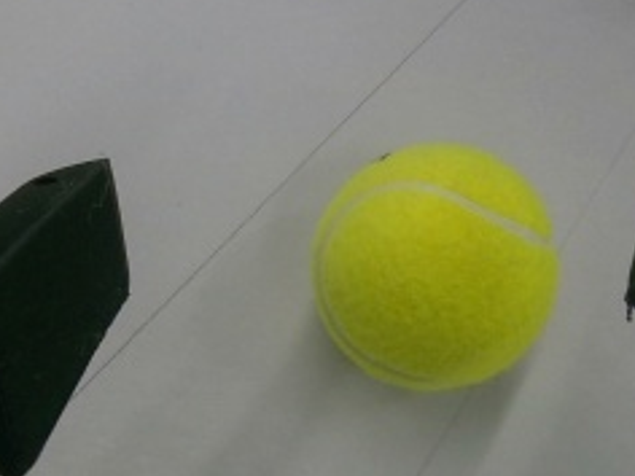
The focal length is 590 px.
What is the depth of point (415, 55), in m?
0.244
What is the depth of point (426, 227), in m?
0.134
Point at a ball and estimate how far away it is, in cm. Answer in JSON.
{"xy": [434, 267], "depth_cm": 13.2}
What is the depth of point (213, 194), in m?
0.201
